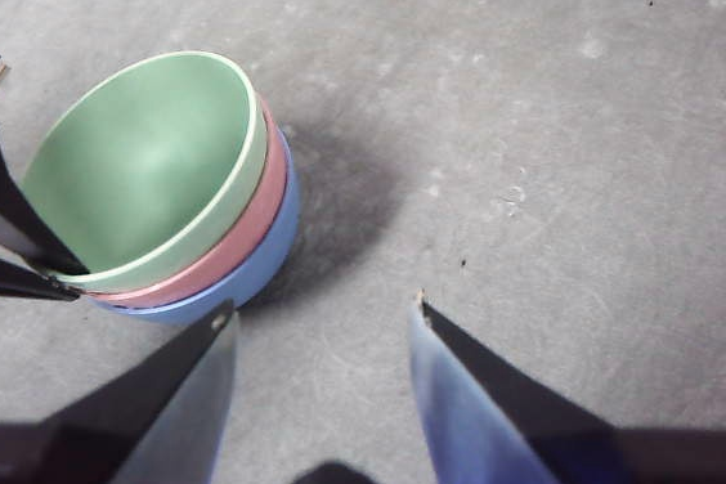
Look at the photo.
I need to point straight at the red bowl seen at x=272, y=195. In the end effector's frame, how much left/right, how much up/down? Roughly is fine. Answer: left: 27 mm, then down: 34 mm
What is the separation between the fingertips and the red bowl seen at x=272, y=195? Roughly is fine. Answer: ~175 mm
